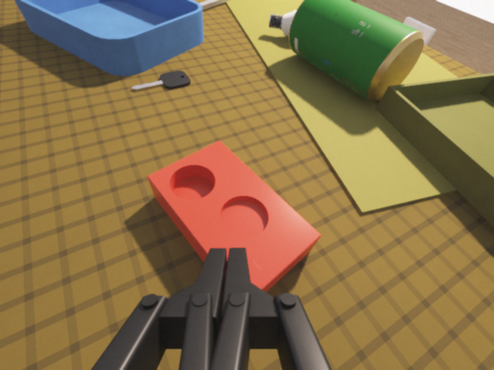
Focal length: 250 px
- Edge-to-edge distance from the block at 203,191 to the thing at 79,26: 15 centimetres
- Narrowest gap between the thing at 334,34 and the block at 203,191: 15 centimetres
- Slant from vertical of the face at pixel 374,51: 31 deg
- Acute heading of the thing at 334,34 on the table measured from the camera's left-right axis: 54 deg
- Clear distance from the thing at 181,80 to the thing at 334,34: 12 centimetres
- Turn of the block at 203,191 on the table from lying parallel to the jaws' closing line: 49 deg
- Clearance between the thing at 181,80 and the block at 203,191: 11 centimetres
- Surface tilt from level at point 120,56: 90 deg
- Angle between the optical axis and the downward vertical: 38 deg
